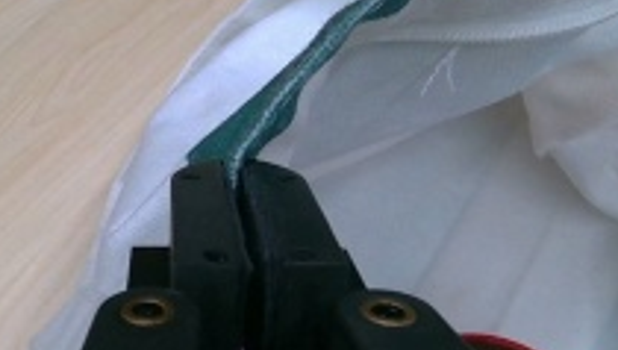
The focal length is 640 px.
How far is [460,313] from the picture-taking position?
274mm

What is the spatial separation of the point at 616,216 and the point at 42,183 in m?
0.252

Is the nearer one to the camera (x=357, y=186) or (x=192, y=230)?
(x=192, y=230)

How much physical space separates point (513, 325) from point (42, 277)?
201mm

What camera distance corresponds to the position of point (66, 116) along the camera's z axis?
1.024 feet

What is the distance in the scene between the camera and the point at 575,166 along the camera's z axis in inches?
11.10

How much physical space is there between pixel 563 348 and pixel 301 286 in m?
0.221

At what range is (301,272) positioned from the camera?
81 mm

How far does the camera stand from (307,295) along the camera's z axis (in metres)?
0.081

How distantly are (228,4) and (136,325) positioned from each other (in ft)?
0.995

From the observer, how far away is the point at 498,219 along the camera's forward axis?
29.6cm

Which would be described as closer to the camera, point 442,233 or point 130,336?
point 130,336

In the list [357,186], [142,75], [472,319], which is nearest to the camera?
[472,319]

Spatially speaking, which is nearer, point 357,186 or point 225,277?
point 225,277

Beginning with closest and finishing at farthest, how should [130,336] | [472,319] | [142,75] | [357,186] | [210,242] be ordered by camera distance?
[130,336], [210,242], [472,319], [357,186], [142,75]

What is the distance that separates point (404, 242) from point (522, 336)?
0.059m

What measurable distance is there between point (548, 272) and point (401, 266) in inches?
2.35

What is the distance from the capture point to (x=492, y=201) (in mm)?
300

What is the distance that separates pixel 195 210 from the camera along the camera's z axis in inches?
3.81

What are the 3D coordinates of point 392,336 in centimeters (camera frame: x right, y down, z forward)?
(0.9, 1.7, 7.1)

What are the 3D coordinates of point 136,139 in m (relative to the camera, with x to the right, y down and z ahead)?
(-0.085, -0.018, 0.308)

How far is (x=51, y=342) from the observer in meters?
0.256

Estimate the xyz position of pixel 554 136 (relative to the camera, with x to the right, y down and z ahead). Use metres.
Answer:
(0.093, -0.014, 0.269)
